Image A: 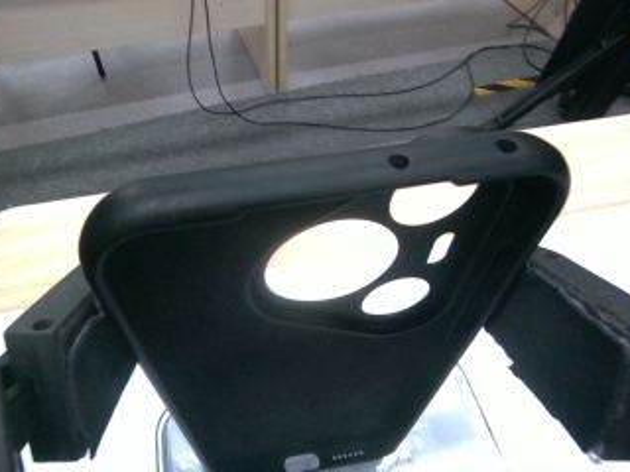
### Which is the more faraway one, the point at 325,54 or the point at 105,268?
point at 325,54

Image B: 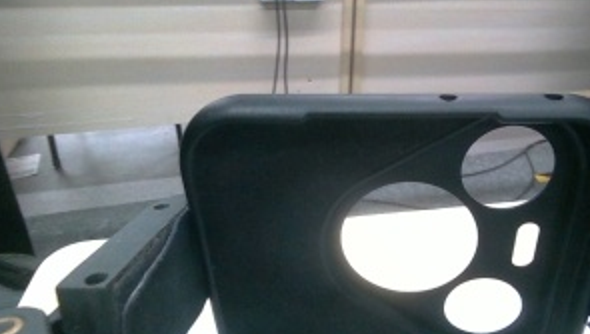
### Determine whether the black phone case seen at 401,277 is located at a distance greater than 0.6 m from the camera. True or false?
false

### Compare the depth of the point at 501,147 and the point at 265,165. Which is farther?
point at 501,147

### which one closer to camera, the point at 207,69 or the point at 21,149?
point at 207,69

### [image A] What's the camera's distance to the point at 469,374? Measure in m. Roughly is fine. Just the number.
0.2

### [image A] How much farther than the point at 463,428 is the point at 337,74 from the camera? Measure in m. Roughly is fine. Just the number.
1.4

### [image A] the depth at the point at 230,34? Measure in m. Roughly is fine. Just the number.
1.7

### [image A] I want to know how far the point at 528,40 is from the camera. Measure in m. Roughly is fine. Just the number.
1.8

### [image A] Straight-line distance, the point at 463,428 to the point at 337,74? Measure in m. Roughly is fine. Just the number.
1.5

